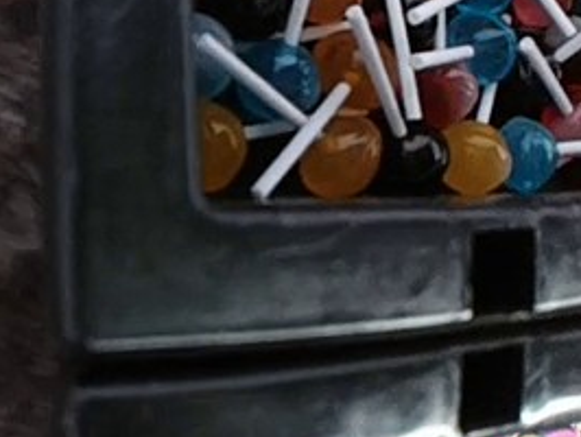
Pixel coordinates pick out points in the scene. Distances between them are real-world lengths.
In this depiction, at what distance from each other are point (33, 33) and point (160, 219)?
0.263ft

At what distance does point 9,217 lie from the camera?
0.380 ft

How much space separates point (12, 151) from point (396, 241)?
0.260 ft

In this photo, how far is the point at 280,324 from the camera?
0.180ft

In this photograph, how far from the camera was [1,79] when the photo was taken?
114 mm

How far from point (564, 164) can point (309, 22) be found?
0.061 m

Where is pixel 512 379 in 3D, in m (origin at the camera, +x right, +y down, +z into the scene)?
(0.020, 0.014, 0.065)

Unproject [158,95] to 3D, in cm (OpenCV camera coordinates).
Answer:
(-0.9, -0.9, 5.3)

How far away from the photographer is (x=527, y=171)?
0.451 ft

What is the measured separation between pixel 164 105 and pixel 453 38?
0.099m

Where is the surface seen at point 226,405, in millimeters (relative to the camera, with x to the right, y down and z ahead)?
(-5, 14, 55)

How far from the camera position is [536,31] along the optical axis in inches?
5.85

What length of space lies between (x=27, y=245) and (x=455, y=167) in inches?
2.96

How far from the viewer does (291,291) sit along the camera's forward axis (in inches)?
2.16

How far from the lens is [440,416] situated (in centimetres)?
6.2

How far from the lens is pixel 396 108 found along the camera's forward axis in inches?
5.08

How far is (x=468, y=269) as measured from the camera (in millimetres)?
62
